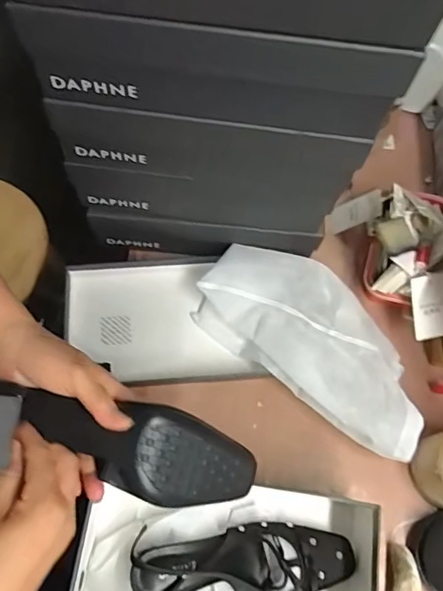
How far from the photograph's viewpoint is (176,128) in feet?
1.49

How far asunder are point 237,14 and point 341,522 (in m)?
0.52

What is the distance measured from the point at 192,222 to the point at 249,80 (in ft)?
0.81

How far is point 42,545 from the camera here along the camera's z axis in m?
0.31

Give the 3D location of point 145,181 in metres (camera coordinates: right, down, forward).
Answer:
(-0.085, -0.126, 0.547)

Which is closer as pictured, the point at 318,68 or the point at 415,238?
the point at 318,68

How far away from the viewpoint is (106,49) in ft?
1.23

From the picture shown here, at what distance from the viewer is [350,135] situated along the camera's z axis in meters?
0.44

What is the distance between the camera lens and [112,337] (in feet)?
2.12

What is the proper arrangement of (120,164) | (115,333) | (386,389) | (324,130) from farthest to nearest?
(115,333) > (386,389) > (120,164) > (324,130)

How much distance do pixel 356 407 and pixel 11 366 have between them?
37.1cm

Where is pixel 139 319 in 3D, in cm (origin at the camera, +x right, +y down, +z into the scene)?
(-11.0, 3.2, 66.1)

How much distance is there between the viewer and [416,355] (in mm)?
672

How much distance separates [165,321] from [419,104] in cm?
51.8

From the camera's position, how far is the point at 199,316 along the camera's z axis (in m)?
0.66

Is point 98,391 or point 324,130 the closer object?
point 98,391

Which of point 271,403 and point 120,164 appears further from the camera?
point 271,403

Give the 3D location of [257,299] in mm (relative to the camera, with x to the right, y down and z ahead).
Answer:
(46, 5, 641)

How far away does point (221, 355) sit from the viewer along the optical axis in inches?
25.51

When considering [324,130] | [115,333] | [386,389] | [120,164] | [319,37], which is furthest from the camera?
[115,333]

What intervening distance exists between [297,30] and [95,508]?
52.2 centimetres

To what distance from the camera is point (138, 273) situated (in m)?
0.67

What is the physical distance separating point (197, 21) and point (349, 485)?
0.52 metres
